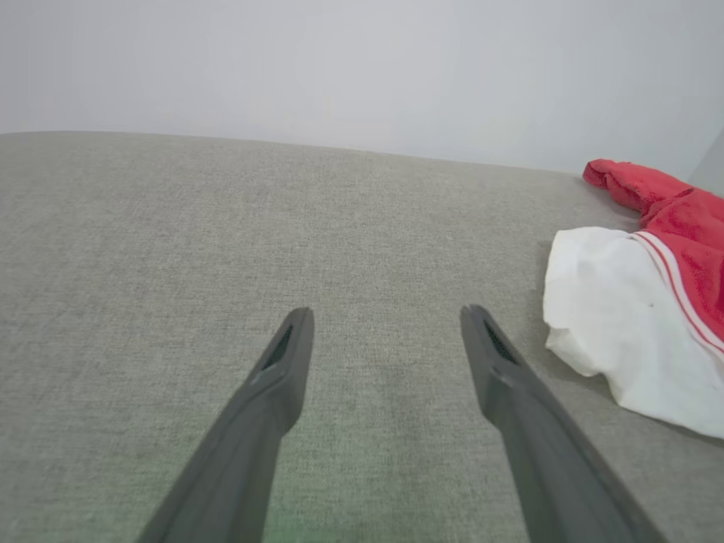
Which of these two is further from the camera: the point at <624, 371>, the point at <440, 177>?
[A] the point at <624, 371> [B] the point at <440, 177>
-> B
Which of these two is further from the camera: the point at <320, 513>, the point at <145, 307>?
[A] the point at <145, 307> [B] the point at <320, 513>
-> A
Which of these two is further from the camera: the point at <580, 84>, the point at <516, 393>?
[A] the point at <516, 393> [B] the point at <580, 84>
-> B
What's the camera depth reading for the point at <272, 521>?
[A] 0.21 m [B] 0.13 m
-> B
Can you estimate how far the point at <320, 513> is from the point at <580, 84>?
[A] 0.59 m [B] 1.12 m [C] 2.15 m
-> A
